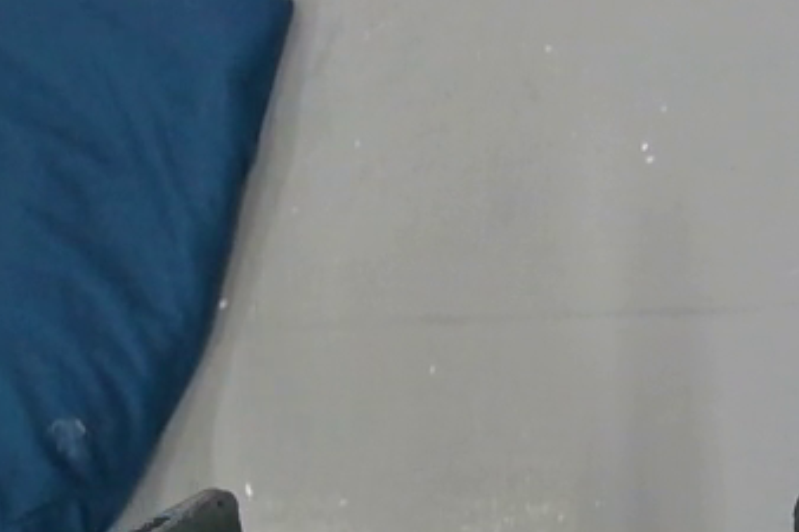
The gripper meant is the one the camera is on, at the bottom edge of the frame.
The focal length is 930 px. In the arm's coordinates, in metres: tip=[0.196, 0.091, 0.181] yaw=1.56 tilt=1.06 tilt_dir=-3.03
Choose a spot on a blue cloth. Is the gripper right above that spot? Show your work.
Blue cloth: pixel (48, 109)
Going straight down, the gripper lands at: (625, 529)
Gap right in the image ≈ -0.212 m
Gap up in the image ≈ 0.153 m
Image right, in the arm's axes = (cos(yaw), sin(yaw)) = (cos(1.56), sin(1.56)) = (0.011, 1.000)
Image up, in the arm's axes = (-sin(yaw), cos(yaw)) = (-1.000, 0.011)
Move = gap right * image right + gap up * image up = -0.212 * (0.011, 1.000) + 0.153 * (-1.000, 0.011) = (-0.155, -0.210) m
New position = tip + move = (0.196, 0.091) + (-0.155, -0.210) = (0.041, -0.119) m
Length of the move = sqrt((-0.155)^2 + (-0.210)^2) = 0.261 m
Lined up (within 0.02 m)? 0.261 >= 0.02, so no
